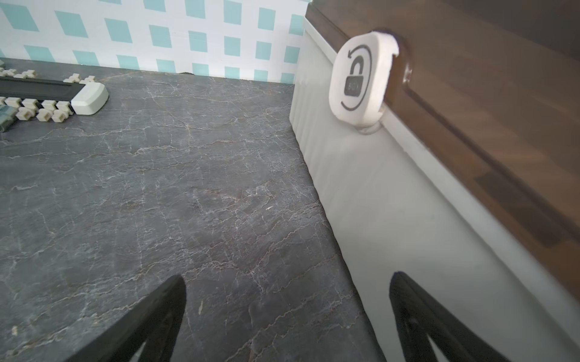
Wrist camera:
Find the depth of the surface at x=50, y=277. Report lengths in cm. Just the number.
14.6
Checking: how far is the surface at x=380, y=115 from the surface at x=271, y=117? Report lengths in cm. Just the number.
23.4
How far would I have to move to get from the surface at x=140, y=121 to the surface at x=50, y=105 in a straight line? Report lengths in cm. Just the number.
8.9
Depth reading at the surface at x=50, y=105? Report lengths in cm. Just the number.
23.6
